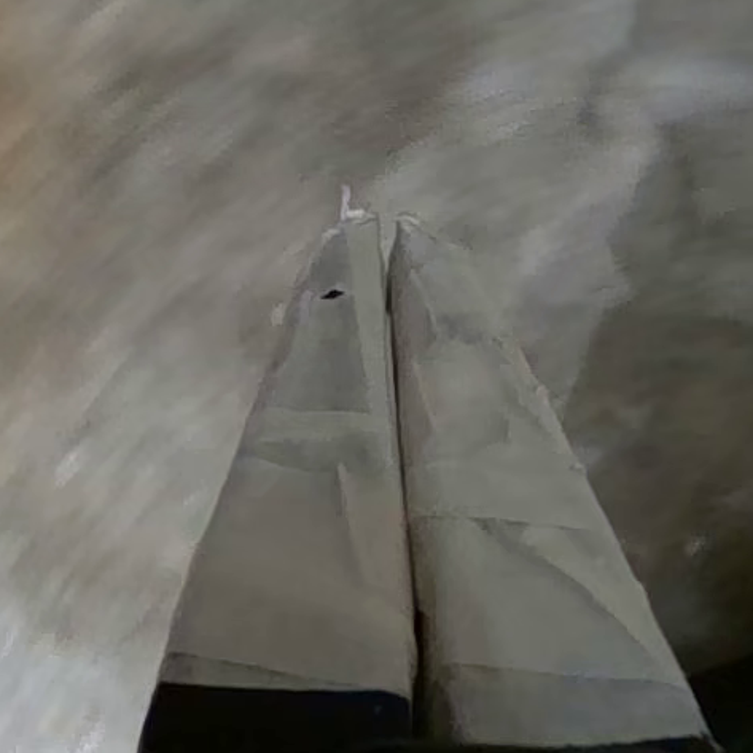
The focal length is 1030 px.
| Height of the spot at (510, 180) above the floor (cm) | 0 |
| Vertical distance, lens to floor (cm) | 50 |
